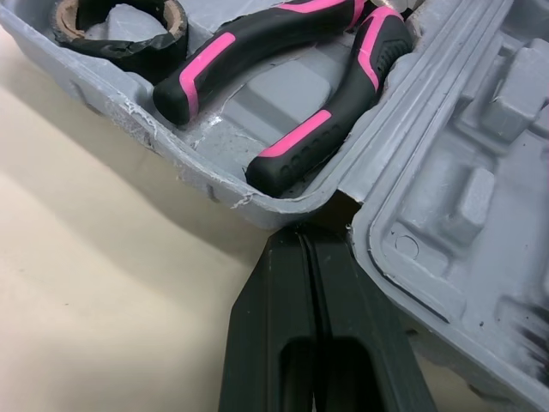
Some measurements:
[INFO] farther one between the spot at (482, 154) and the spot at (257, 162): the spot at (482, 154)
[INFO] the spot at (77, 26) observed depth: 108 mm
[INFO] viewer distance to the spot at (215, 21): 118 mm
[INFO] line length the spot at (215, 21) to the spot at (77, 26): 44 mm
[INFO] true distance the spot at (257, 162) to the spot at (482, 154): 88 mm
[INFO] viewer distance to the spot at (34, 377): 86 mm
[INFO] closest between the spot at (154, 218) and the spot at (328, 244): the spot at (328, 244)
